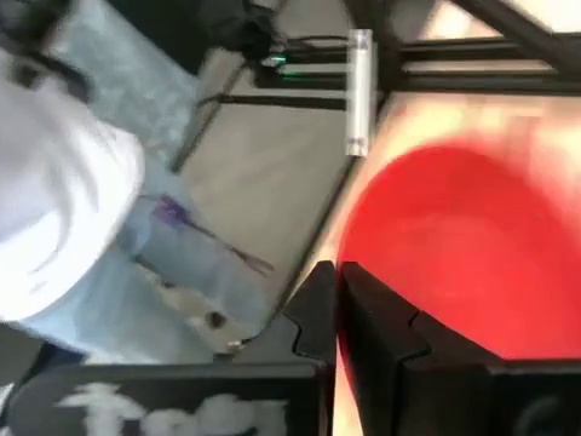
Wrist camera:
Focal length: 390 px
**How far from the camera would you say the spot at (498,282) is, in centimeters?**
15.0 centimeters

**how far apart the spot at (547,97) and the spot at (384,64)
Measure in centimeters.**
19.5 centimeters

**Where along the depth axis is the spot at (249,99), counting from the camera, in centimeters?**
219.1 centimeters

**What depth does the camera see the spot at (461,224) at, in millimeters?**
152 millimeters

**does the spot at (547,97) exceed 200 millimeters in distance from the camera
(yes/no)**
Yes

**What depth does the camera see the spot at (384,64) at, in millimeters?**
505 millimeters

